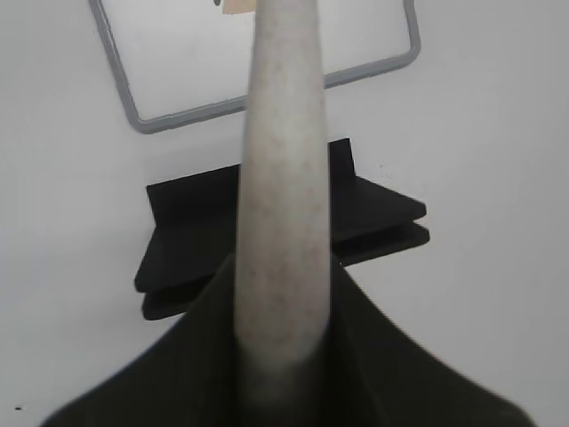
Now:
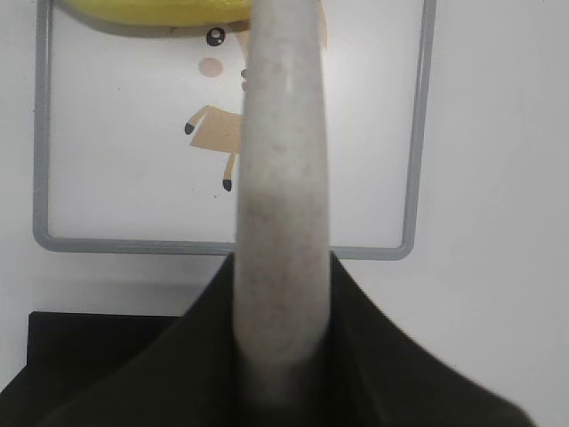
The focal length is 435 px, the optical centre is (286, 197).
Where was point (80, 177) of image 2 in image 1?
[147, 66]
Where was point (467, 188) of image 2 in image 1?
out of view
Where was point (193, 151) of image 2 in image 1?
[224, 19]
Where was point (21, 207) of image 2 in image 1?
[111, 105]
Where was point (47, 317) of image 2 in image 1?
[159, 187]
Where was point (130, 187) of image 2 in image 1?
[187, 63]
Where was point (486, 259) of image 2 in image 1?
[482, 42]
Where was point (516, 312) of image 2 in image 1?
[515, 79]
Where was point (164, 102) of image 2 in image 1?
out of view
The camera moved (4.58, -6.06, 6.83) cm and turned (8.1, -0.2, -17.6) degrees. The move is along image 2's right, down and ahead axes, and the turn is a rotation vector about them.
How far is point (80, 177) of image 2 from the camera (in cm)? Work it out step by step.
Match in image 1: (147, 66)
Lens distortion: small
With the camera's turn undone = (147, 66) rotated by (-8.1, 0.2, 17.6) degrees = (189, 96)
Disparity in x = 189 - 80 = 109 px
Pixels from centre = 189 - 286 = -97 px
Depth = (focal length * move right - pixels from centre * move ahead) / disparity = (435 * 4.58 - (-97) * 6.83) / 109 = (1992.3 - (-662.51)) / 109 = 2654.81 / 109 = 24.4 cm
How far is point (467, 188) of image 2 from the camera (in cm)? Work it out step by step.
Match in image 1: out of view, so can't triangulate
Estimated depth: about 27.7 cm
